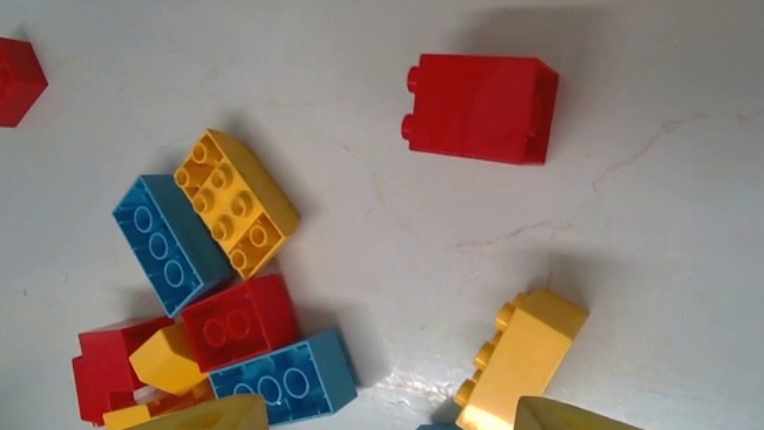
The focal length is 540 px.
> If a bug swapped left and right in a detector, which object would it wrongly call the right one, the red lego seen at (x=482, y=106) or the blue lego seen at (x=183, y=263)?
The blue lego
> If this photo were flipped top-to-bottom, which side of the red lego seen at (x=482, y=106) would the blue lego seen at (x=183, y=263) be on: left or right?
Left
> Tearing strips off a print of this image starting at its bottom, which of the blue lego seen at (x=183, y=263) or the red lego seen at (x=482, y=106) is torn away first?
The blue lego
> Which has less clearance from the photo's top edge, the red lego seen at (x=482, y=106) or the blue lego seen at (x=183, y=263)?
The red lego
